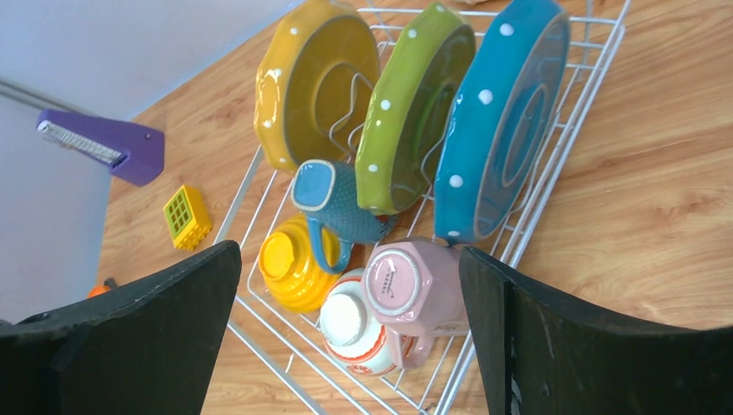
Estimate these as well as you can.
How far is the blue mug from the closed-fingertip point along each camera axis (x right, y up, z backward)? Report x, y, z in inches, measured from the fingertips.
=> (-1.1, 1.4, -7.5)
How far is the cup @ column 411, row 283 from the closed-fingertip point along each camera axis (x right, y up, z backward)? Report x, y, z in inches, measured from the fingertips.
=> (1.6, -1.4, -4.4)
